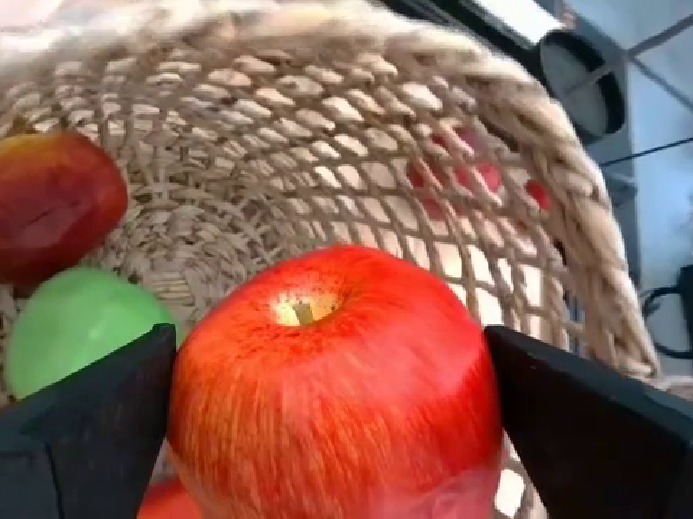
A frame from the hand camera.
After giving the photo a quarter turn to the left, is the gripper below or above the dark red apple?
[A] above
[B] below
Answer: A
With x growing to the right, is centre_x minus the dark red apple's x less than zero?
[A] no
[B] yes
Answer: A
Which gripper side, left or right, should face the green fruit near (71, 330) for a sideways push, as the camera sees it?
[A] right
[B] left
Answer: B
